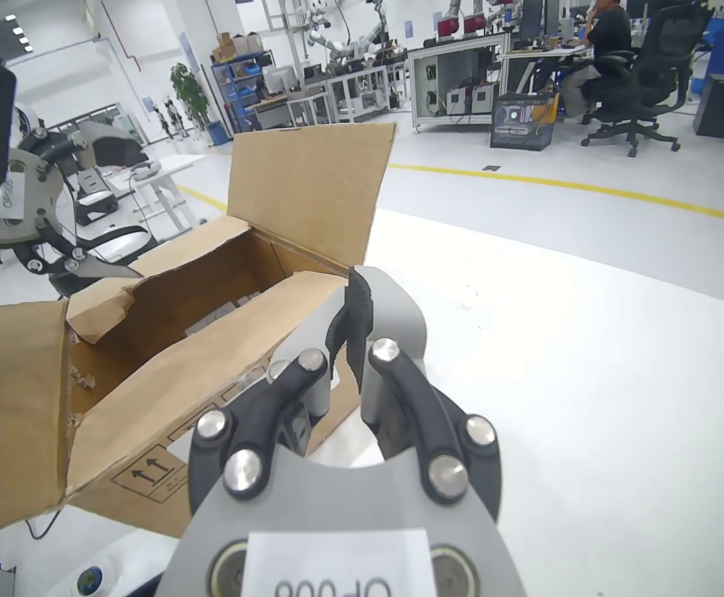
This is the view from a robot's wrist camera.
Does point (529,28) lie beyond 1200 mm of the camera?
yes
Does point (620,432) lie beyond 400 mm of the camera?
no
Does point (552,519) lie beyond 90 mm of the camera?
yes
Does point (384,256) lie beyond 300 mm of the camera?
yes
Does point (371,61) lie beyond 8000 mm of the camera?
no
